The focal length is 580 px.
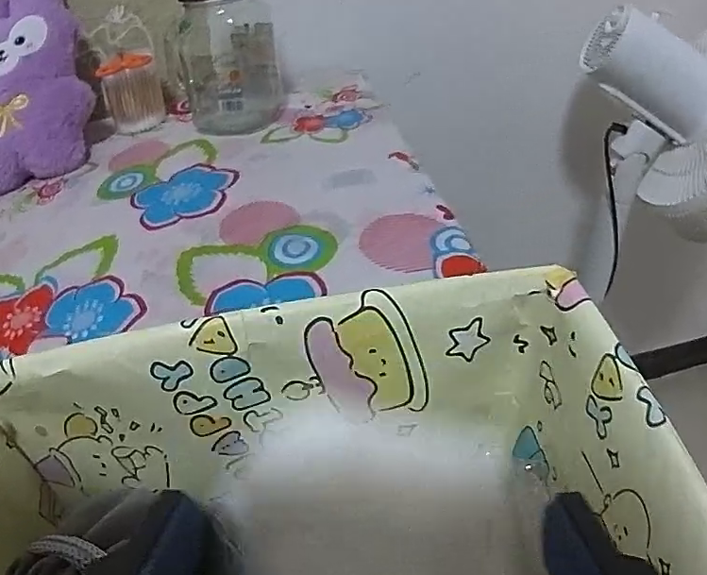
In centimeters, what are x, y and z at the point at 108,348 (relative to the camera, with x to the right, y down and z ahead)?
(-6.8, 1.6, 15.0)

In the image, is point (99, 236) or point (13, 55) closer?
point (99, 236)

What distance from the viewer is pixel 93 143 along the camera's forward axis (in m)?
0.531

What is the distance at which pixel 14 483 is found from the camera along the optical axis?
155 millimetres

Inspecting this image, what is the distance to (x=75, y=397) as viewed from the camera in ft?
0.503

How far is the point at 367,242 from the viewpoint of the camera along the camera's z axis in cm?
35.2

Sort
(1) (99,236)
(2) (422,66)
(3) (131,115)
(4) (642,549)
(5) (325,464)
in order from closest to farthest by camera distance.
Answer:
(4) (642,549) < (5) (325,464) < (1) (99,236) < (3) (131,115) < (2) (422,66)

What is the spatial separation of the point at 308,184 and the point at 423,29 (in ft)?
1.038

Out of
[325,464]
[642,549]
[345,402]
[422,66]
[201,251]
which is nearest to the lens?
[642,549]

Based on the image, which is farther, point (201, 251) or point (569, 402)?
point (201, 251)

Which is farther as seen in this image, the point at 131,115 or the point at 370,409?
the point at 131,115

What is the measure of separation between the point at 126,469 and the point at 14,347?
0.183 meters

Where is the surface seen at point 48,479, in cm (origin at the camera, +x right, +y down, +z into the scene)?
(-10.5, 6.3, 17.1)

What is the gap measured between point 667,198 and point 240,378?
0.562 m

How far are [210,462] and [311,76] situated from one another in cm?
52.1

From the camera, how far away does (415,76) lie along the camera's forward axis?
2.121ft

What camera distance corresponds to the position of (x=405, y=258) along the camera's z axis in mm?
336

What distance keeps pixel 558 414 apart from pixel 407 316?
53 mm

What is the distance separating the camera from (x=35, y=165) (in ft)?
1.529

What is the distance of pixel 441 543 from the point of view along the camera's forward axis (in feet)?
0.419

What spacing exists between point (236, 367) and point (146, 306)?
18.2cm

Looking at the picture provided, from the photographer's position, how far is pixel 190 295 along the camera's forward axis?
0.322 metres

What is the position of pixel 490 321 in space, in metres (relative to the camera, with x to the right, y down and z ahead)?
(0.040, 0.010, 0.166)
